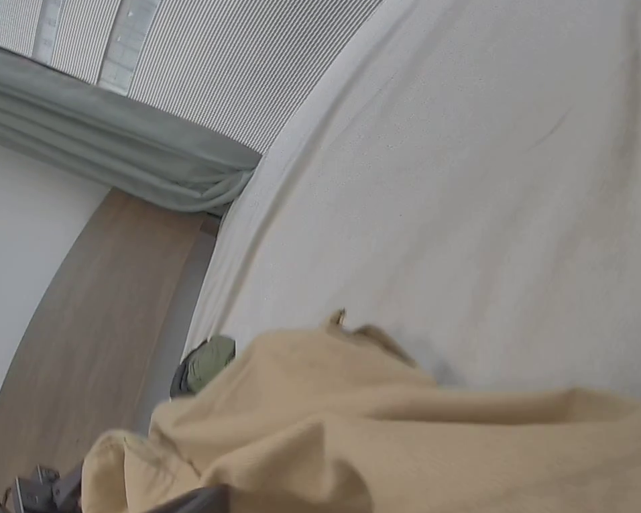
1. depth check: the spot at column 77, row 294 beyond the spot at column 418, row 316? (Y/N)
Y
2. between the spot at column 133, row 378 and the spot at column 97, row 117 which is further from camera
spot at column 97, row 117
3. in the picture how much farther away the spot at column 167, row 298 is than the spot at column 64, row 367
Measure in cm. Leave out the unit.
28.3
